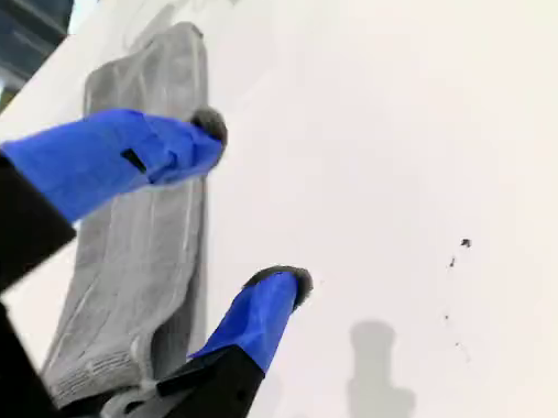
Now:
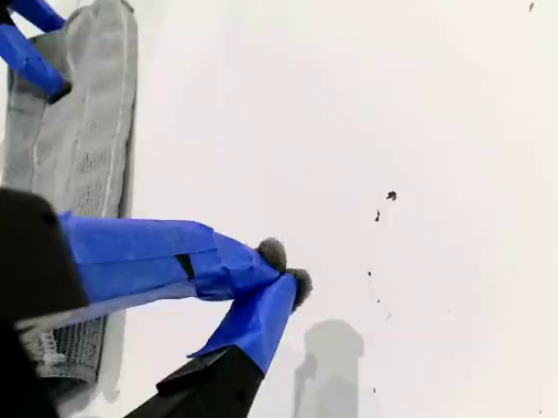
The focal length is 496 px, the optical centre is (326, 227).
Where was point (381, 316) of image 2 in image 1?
[459, 356]
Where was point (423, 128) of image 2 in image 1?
[495, 180]
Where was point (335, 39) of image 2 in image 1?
[405, 86]
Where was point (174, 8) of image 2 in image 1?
[242, 43]
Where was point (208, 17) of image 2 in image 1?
[277, 54]
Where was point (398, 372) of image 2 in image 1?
[477, 410]
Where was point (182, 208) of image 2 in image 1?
[260, 239]
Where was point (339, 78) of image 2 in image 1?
[411, 125]
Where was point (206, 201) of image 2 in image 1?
[283, 235]
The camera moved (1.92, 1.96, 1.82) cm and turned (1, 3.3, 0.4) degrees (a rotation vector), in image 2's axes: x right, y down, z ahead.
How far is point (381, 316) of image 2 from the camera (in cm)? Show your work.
Same point in image 1: (459, 356)
Lens distortion: small
With the camera's turn undone = (459, 356) rotated by (-1, -3.3, -0.4) degrees = (430, 363)
Parallax in x = 430 - 381 = 49 px
Pixels from centre = 430 - 326 = 104 px
Depth = (focal length · move right - pixels from centre · move ahead) / parallax = (496 · 1.92 - 104 · 1.82) / 49 = (952.32 - 189.28) / 49 = 763.04 / 49 = 15.6 cm
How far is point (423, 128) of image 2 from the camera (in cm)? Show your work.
Same point in image 1: (495, 180)
Lens distortion: small
With the camera's turn undone = (495, 180) rotated by (-1, -3.3, -0.4) degrees = (463, 188)
Parallax in y = 188 - 128 = 60 px
Pixels from centre = 188 - 227 = -39 px
Depth = (focal length · move down - pixels from centre · move ahead) / parallax = (496 · 1.96 - (-39) · 1.82) / 60 = (972.16 - (-70.98)) / 60 = 1043.14 / 60 = 17.4 cm
